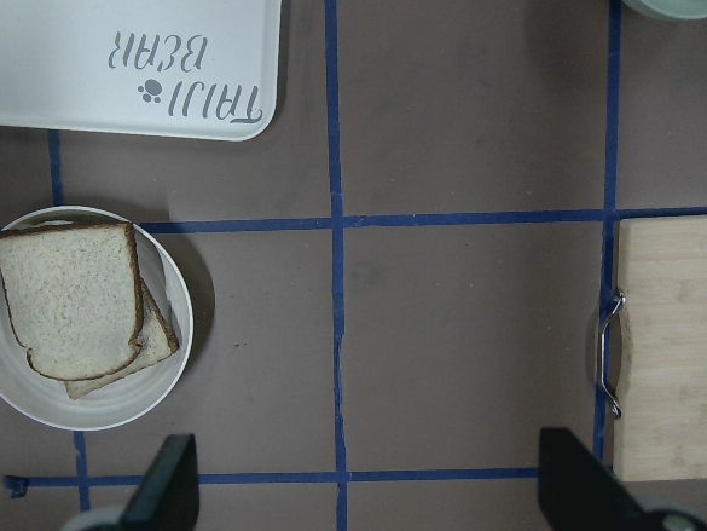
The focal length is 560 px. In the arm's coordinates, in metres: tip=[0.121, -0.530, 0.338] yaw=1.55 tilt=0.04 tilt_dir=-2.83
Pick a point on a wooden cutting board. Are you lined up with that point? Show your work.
Wooden cutting board: pixel (662, 252)
Spot straight below the gripper: (343, 278)
Error right in the picture ≈ 0.272 m
Error up in the picture ≈ 0.019 m
Picture right, in the arm's axes = (cos(yaw), sin(yaw)) = (cos(1.55), sin(1.55)) = (0.021, 1.000)
Picture up, in the arm's axes = (-sin(yaw), cos(yaw)) = (-1.000, 0.021)
Move = error right × picture right + error up × picture up = 0.272 × (0.021, 1.000) + 0.019 × (-1.000, 0.021) = (-0.013, 0.272) m
Target = tip + move = (0.121, -0.530) + (-0.013, 0.272) = (0.108, -0.258) m
Length of the move = √((-0.013)² + 0.272²) = 0.272 m
Lined up (within 0.02 m)? 0.272 ≥ 0.02, so no
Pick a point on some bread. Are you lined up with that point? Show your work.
Bread: pixel (71, 276)
Spot straight below the gripper: (343, 278)
Error right in the picture ≈ -0.224 m
Error up in the picture ≈ 0.011 m
Picture right, in the arm's axes = (cos(yaw), sin(yaw)) = (cos(1.55), sin(1.55)) = (0.021, 1.000)
Picture up, in the arm's axes = (-sin(yaw), cos(yaw)) = (-1.000, 0.021)
Move = error right × picture right + error up × picture up = -0.224 × (0.021, 1.000) + 0.011 × (-1.000, 0.021) = (-0.016, -0.224) m
Target = tip + move = (0.121, -0.530) + (-0.016, -0.224) = (0.105, -0.754) m
Length of the move = √((-0.016)² + (-0.224)²) = 0.225 m
Lined up (within 0.02 m)? 0.225 ≥ 0.02, so no
